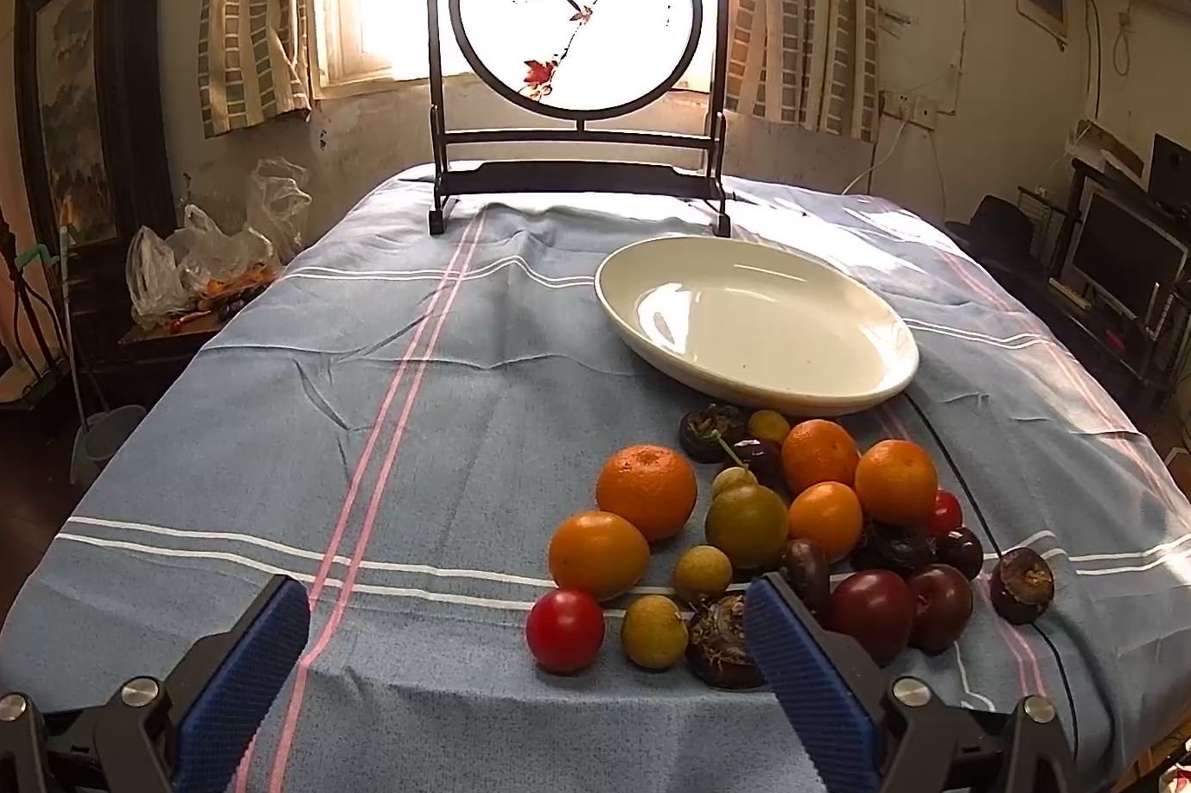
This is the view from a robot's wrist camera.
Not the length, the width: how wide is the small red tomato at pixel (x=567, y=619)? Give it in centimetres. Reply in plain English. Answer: Measured across, the small red tomato at pixel (x=567, y=619) comes to 2.9 centimetres.
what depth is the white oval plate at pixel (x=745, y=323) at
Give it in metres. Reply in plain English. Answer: From where the picture was taken, the white oval plate at pixel (x=745, y=323) is about 0.392 metres away.
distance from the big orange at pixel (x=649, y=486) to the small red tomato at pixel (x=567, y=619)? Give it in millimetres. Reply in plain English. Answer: The straight-line distance between the big orange at pixel (x=649, y=486) and the small red tomato at pixel (x=567, y=619) is 70 millimetres.
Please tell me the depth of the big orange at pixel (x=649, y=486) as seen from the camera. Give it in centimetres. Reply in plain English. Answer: Relative to the camera, the big orange at pixel (x=649, y=486) sits at a depth of 22.2 centimetres.
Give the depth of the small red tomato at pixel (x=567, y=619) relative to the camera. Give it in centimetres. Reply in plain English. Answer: The small red tomato at pixel (x=567, y=619) is at a depth of 18.2 centimetres.
